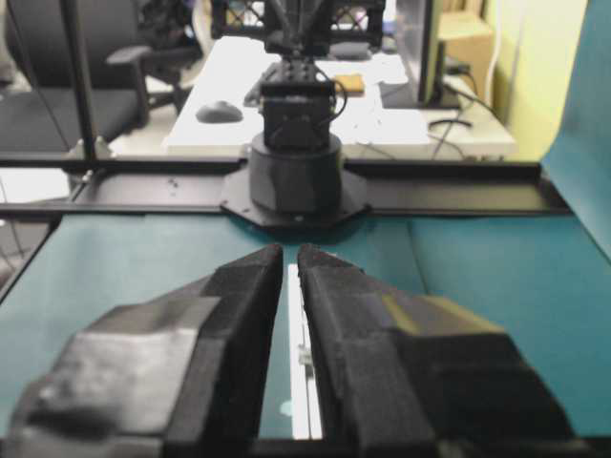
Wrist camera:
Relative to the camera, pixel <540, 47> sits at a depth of six feet.
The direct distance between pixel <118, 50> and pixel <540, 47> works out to four feet.
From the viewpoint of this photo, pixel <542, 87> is six feet away.
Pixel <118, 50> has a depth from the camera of six feet.
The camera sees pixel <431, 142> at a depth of three feet.
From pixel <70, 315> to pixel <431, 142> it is two feet.
